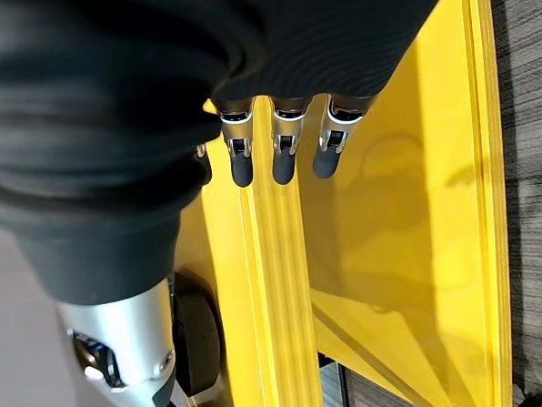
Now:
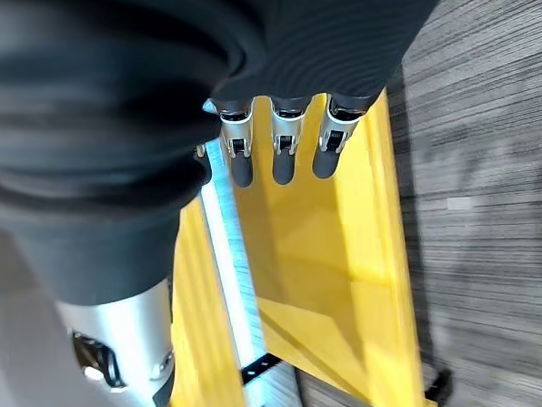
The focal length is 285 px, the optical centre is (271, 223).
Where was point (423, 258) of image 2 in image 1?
[523, 254]
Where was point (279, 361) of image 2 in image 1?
[330, 362]
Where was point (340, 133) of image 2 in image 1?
on the gripper
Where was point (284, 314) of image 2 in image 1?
[341, 309]
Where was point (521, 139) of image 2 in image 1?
out of view
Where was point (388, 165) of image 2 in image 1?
[498, 129]
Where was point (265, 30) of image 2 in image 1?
on the gripper
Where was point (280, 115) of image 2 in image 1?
on the gripper
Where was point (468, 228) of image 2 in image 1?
out of view
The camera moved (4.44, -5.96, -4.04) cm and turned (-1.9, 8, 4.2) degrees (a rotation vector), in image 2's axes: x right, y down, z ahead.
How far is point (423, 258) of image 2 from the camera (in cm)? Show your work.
Match in image 1: (523, 254)
Lens distortion: small
Without the rotation = (523, 254) rotated by (1.9, -8, -4.2) degrees = (460, 227)
Shift in x = 460 - 423 = 37 px
Pixels from centre = 460 - 271 = 189 px
Depth = (focal length * move right - pixels from centre * move ahead) / shift = (285 * 4.44 - 189 * (-4.04)) / 37 = (1265.4 - (-763.56)) / 37 = 2028.96 / 37 = 54.8 cm
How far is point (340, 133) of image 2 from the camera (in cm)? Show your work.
Match in image 1: it moves with the camera, so can't triangulate
Depth by eye ≈ 13.7 cm
